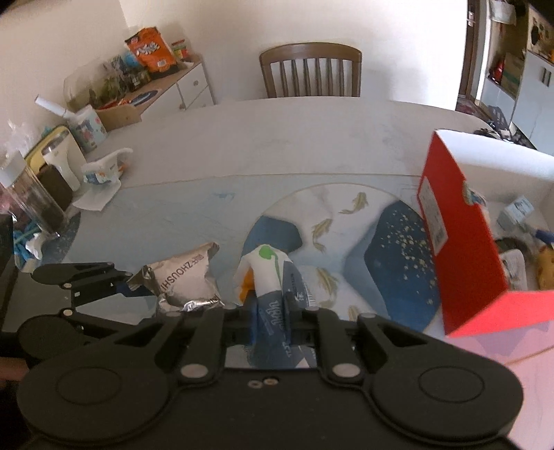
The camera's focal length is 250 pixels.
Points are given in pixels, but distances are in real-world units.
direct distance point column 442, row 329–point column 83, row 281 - 338 millimetres
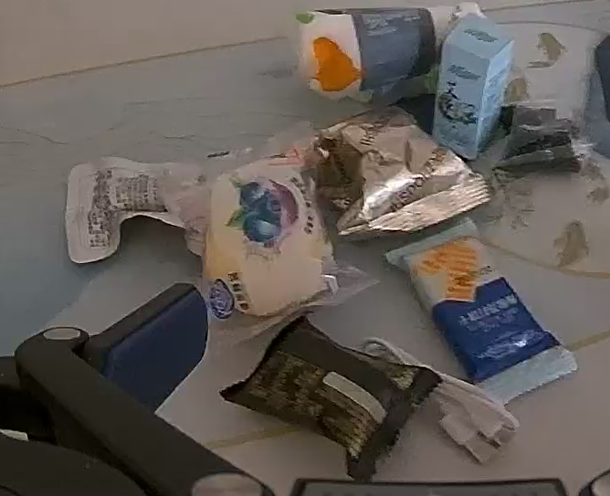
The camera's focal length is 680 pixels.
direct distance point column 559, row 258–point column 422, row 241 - 73 millimetres
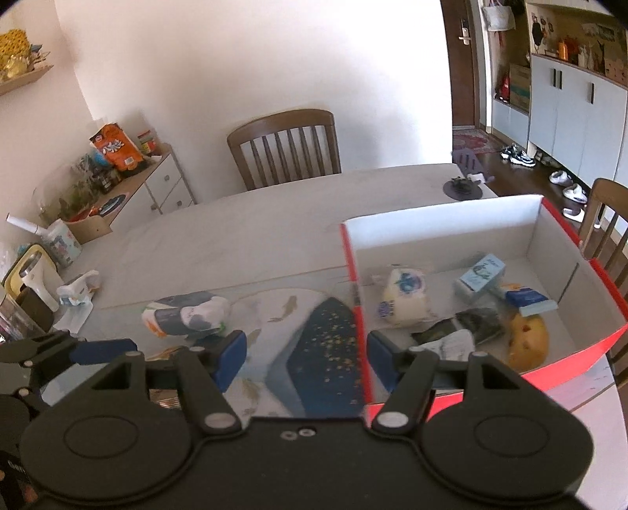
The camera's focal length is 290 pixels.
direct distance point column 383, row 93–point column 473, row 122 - 2235 millimetres
